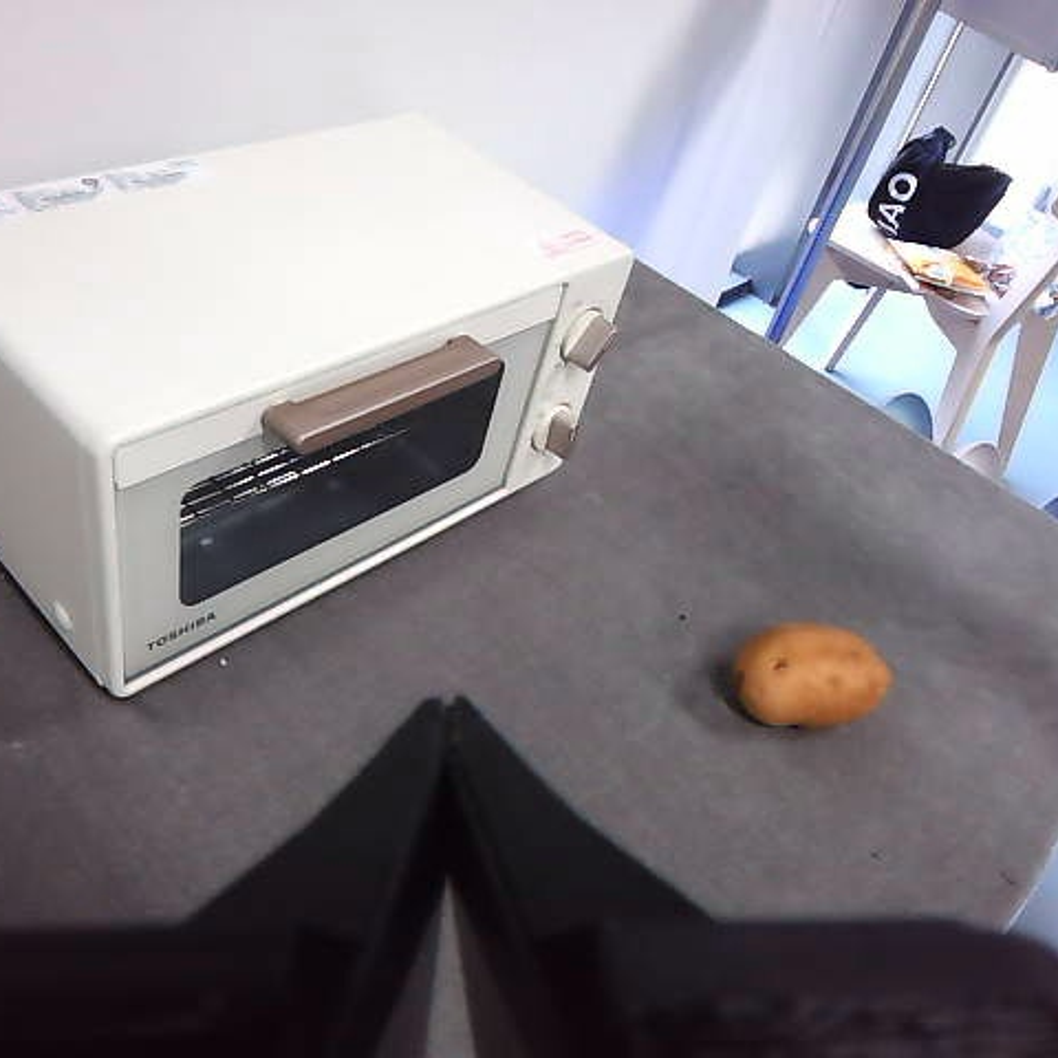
**Figure out whether the potato near (x=812, y=675) or the white chair near (x=973, y=360) is nearer the camera.**
The potato sits closer.

**Along whichever side is longest, how long is the potato near (x=812, y=675)? A rough figure will do.**
Somewhere around 0.1 metres.

**Is the potato near (x=812, y=675) small enough across to fit a 0.03 metres opening? (yes/no)**
No.

